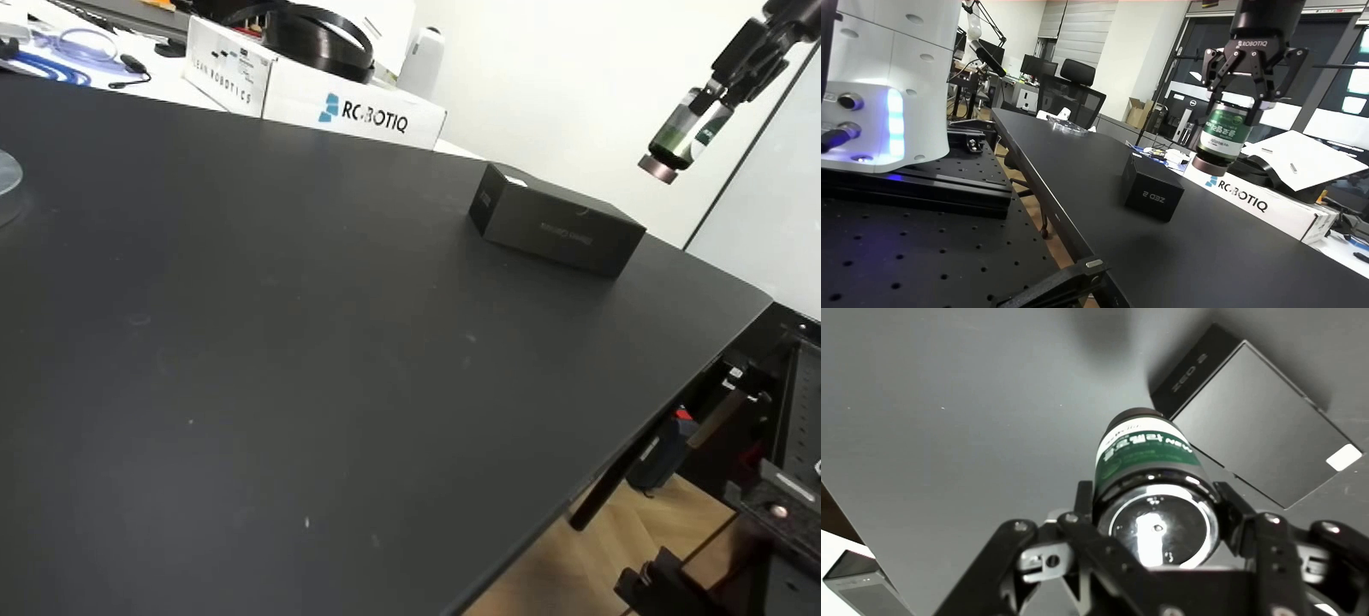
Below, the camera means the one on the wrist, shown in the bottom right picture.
the depth at point (1057, 473)?
Options: 8.5 inches | 17.2 inches
17.2 inches

Looking at this photo, is point (1016, 487) farther from the camera than point (1235, 393)?
Options: No | Yes
Yes

Where along the depth axis is the small white label at (1344, 457), counting from the camera?
Options: 13.3 inches | 20.2 inches
13.3 inches

Which is nearer in depth, point (1327, 435) or point (842, 466)?
Options: point (842, 466) | point (1327, 435)
point (1327, 435)

